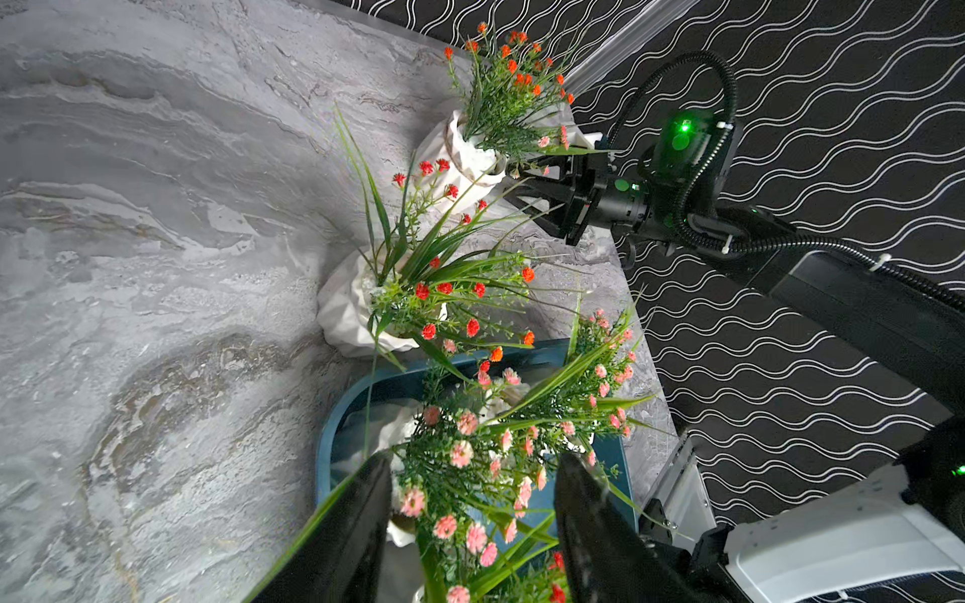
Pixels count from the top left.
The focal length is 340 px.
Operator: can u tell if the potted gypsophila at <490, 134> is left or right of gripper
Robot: Right, that's it.
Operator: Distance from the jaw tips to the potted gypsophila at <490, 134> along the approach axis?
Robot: The potted gypsophila at <490, 134>: 312 millimetres.
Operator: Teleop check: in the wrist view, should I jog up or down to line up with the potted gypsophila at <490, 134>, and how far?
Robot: 63 millimetres up.
